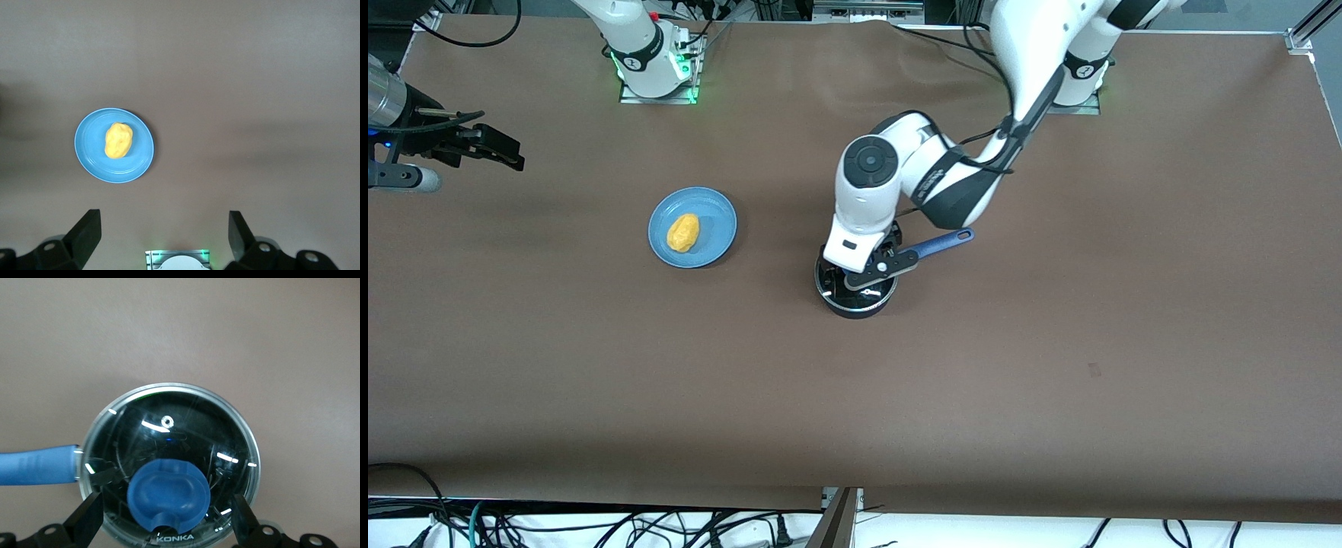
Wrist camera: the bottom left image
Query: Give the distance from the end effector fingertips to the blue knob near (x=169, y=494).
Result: 0.003m.
